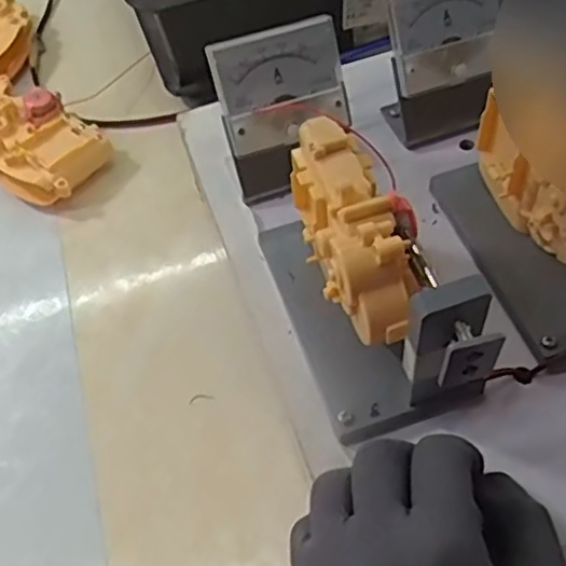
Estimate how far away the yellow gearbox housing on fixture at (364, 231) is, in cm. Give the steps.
Endpoints: (320, 116), (399, 341)
Real size ≈ 9.7 cm
Size in pixels = sqrt((399 - 320)^2 + (341 - 116)^2) = 238 px
Focal length ≈ 700 px
Distance = focal length * real size / size in pixels = 700 * 9.7 / 238 = 28.5 cm
